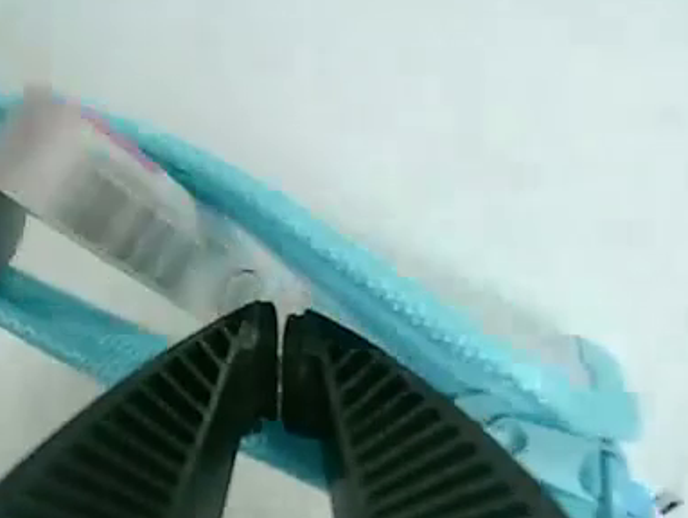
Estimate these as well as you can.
i need the depth for pixel [236, 114]
Answer: Approx. 0.361 metres
Verify: pixel [166, 401] has smaller depth from the camera than pixel [546, 166].
Answer: Yes
Pixel [439, 418] from pixel [442, 56], distance?
Answer: Approx. 0.266 metres
I'm trying to tell which is farther from the camera, pixel [320, 333] or pixel [439, 418].
Answer: Pixel [320, 333]
Pixel [318, 367] — depth?
Answer: Approx. 0.125 metres
What's the distance from my viewpoint to pixel [442, 56]?
Answer: Approx. 0.352 metres
